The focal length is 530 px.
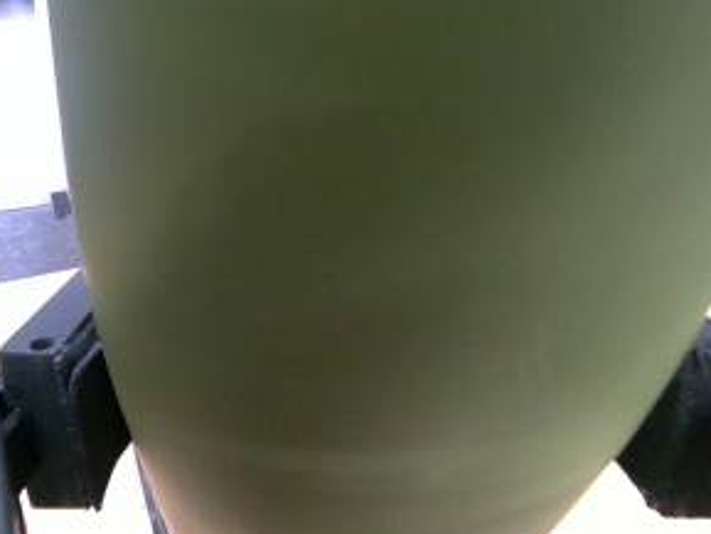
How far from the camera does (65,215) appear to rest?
4.707 ft

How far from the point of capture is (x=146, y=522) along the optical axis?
0.268m

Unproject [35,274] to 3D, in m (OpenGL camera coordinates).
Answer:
(-0.795, -0.018, -1.236)

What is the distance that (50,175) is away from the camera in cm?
156.5

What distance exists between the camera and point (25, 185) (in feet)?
4.951

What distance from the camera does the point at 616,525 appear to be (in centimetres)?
31.6

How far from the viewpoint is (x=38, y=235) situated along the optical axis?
1351mm

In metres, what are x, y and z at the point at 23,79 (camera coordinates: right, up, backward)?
(-1.340, 0.759, -2.002)

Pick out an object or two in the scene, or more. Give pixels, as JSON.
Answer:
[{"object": "bottle", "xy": [412, 259]}]

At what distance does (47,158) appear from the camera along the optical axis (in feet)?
5.358

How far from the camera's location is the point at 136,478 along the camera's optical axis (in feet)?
0.934
